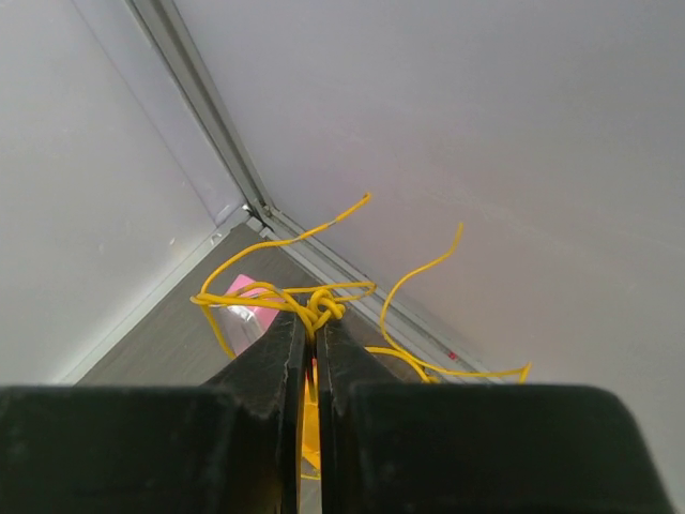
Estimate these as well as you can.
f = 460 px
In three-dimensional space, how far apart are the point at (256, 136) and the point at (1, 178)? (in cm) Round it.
roughly 26 cm
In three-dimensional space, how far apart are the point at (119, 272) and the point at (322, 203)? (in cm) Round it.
roughly 29 cm
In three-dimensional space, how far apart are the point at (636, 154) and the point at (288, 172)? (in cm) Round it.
roughly 40 cm
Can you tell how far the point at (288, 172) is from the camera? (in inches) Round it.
Its depth is about 22 in.
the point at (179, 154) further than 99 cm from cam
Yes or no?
no
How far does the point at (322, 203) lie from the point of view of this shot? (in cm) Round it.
Looks like 54 cm.
